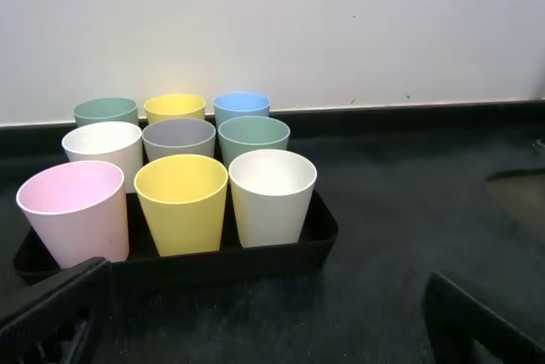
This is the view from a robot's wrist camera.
### To place the tray located at <149, 272> at the white cup located at <273, 175>, which direction across the image would it travel, left or right?
right

### The tray located at <149, 272> remains still. In the picture, must the yellow cup located at <181, 181> travel down or up to get to it?
down

### In this photo, would you say the tray located at <149, 272> is down or up from the pink cup located at <71, 198>?
down

